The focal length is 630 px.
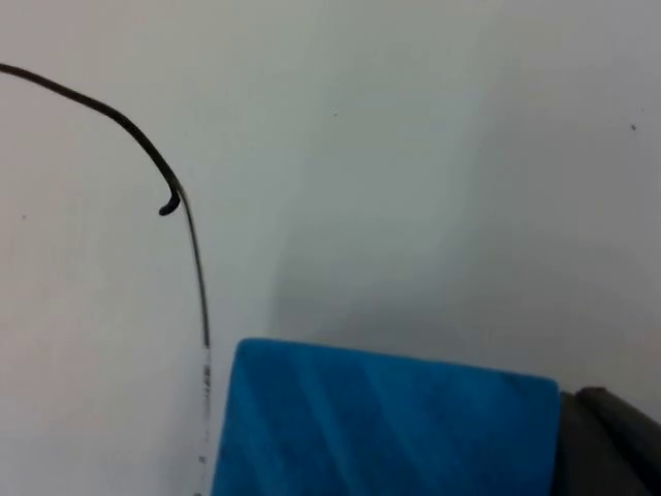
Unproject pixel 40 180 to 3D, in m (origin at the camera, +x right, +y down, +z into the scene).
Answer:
(-0.070, -0.021, 0.155)

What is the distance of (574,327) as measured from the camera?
140 mm

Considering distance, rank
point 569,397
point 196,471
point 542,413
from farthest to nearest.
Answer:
point 196,471 → point 569,397 → point 542,413

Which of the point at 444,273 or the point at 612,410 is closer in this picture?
the point at 612,410

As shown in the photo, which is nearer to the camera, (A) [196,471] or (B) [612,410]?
(B) [612,410]

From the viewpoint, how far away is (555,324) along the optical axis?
14.0 centimetres

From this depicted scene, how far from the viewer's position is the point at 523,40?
0.500 ft

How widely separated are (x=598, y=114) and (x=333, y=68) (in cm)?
6.3

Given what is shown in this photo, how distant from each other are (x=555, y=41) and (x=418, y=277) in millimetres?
66

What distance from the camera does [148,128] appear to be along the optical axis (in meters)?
0.15

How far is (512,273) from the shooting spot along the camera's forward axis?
5.62 inches

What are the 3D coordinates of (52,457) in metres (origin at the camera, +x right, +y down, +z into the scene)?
(-0.062, 0.043, 0.142)

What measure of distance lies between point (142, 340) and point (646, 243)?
0.381 feet

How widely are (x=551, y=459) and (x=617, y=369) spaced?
0.06 m

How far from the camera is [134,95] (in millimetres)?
157

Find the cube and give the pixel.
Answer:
(382, 425)

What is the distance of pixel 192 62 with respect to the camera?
6.19 inches

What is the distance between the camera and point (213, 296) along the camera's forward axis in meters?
0.15
